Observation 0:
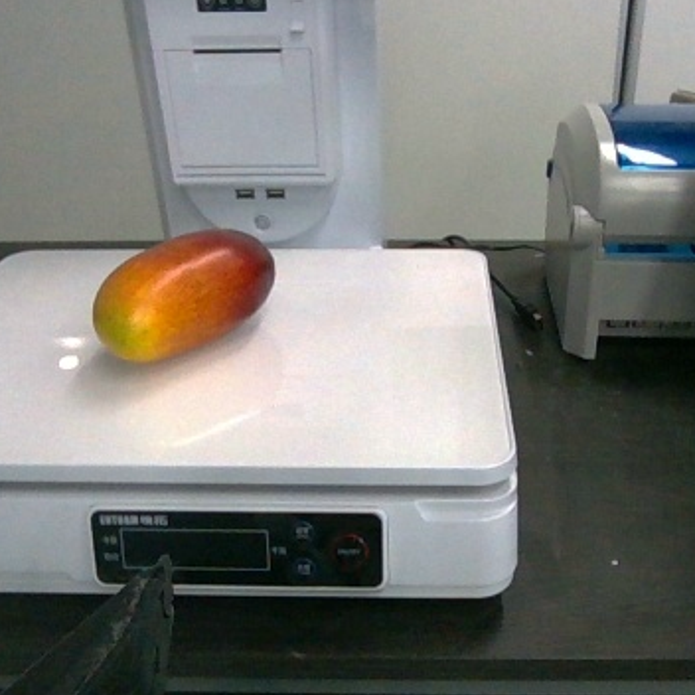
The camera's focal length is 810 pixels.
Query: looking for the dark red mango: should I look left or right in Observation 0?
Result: left
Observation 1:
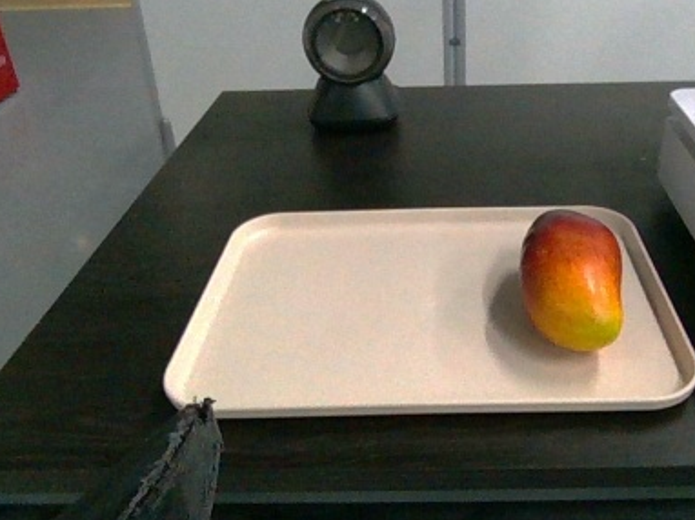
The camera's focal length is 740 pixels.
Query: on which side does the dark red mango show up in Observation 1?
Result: right
